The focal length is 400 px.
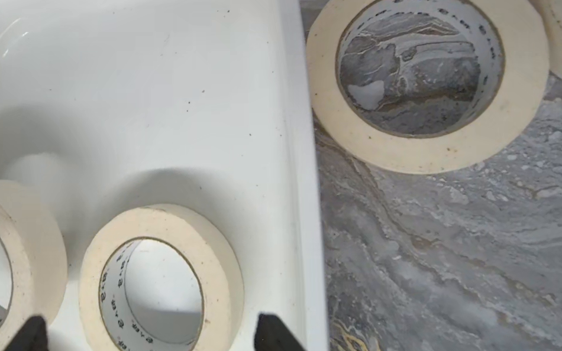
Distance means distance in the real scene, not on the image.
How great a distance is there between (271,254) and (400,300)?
7.9 cm

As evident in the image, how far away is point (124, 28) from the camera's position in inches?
12.34

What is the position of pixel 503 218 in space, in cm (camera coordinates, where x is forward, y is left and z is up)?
(28.6, -11.9, -2.0)

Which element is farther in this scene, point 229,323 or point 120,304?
point 120,304

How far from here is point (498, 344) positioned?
0.29 metres

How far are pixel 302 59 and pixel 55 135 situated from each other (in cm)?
24.2

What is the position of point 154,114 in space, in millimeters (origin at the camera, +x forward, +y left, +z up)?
(310, 102, 45)

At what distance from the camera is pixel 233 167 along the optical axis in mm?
301

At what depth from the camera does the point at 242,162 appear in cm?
30.1

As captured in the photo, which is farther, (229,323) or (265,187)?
(265,187)

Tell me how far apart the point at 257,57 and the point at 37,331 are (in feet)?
0.81

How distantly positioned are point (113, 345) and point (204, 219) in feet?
0.35

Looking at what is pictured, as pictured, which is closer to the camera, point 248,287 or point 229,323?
point 229,323

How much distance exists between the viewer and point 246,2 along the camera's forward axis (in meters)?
0.29

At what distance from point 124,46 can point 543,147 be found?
0.29 m

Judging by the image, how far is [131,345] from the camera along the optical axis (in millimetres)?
288

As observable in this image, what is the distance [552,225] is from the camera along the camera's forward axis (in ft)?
0.93

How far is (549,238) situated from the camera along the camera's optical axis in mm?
283

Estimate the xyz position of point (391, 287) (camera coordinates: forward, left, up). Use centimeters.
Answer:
(29.3, -6.2, -6.3)

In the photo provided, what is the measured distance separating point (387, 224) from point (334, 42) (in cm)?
11.4

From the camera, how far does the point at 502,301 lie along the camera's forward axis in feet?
0.94
